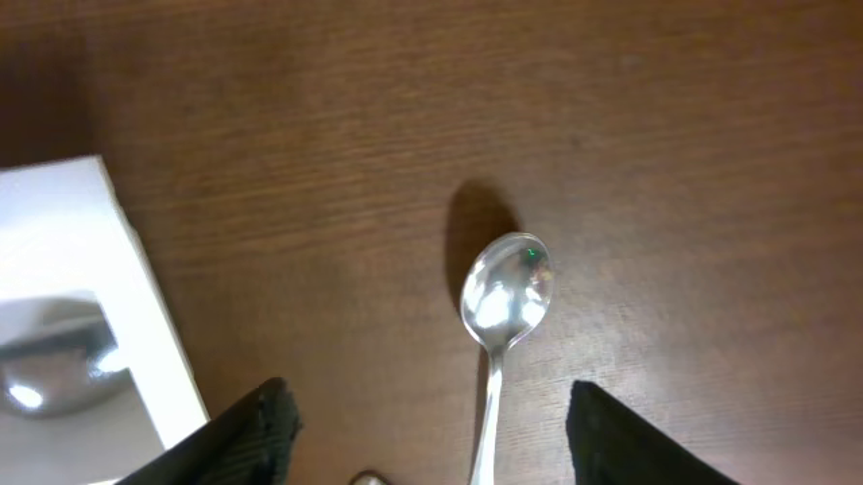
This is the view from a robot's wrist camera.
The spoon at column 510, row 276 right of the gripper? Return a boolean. true
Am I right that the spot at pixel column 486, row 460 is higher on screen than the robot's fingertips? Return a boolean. false
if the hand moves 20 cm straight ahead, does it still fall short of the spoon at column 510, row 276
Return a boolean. false
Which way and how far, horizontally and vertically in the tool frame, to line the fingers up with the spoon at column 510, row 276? right: 3.6 cm, then down: 2.3 cm
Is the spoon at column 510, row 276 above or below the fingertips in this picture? above
